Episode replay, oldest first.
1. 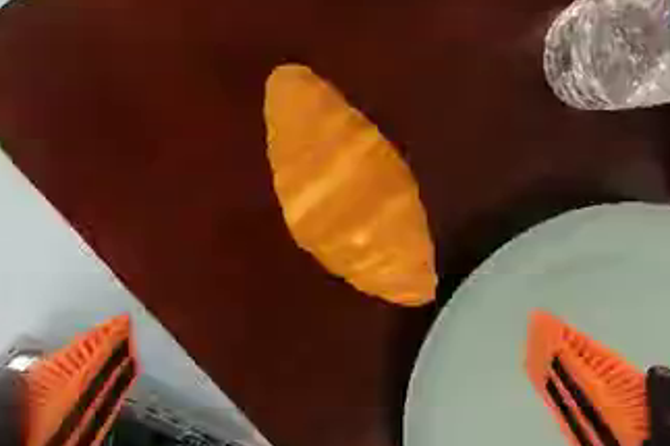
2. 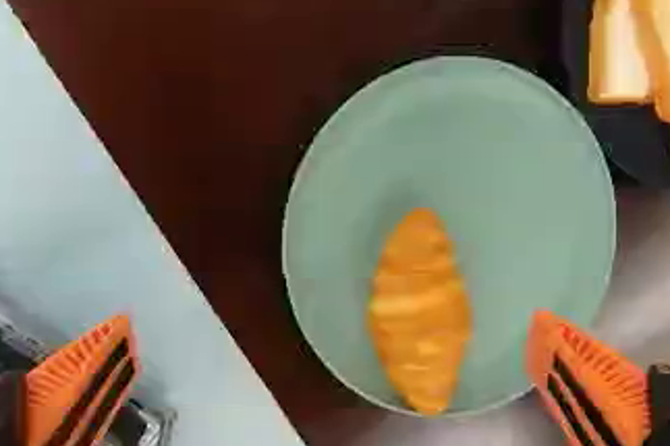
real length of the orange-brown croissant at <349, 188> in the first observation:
13 cm
